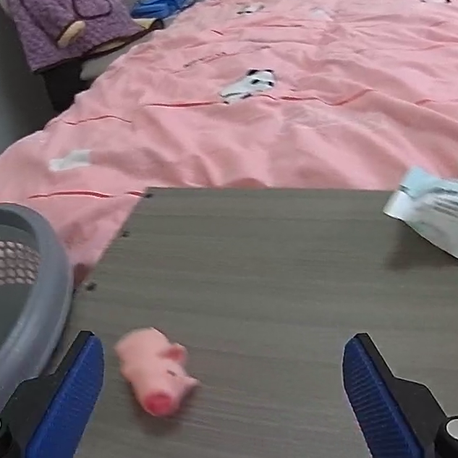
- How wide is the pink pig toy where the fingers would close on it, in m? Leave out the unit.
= 0.032
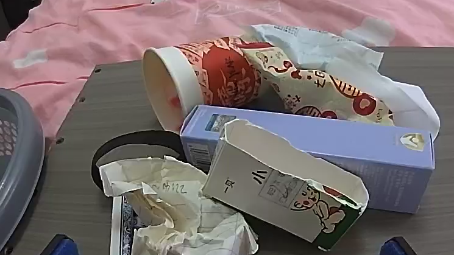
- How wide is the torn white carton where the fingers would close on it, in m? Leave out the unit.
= 0.043
